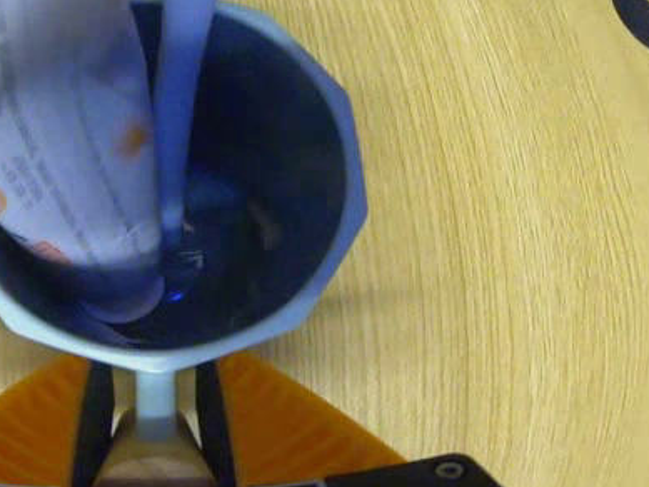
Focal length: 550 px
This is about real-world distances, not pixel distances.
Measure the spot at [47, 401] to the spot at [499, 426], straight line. approximately 205 mm
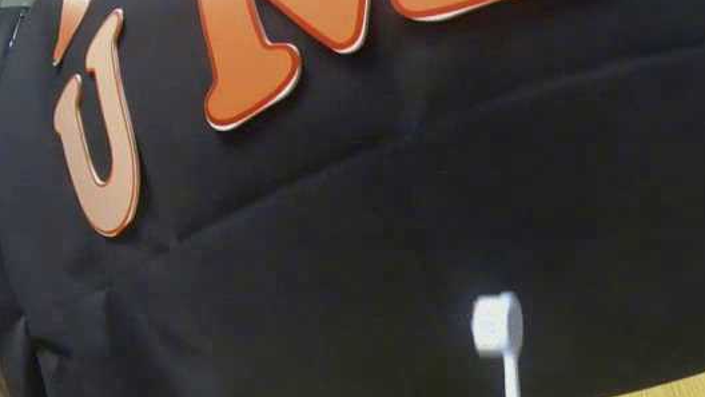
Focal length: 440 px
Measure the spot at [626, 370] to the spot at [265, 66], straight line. approximately 456 mm
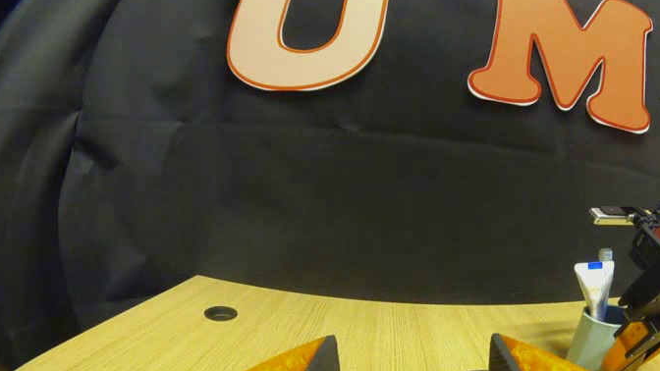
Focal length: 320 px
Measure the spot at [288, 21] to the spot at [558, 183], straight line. approximately 566 mm
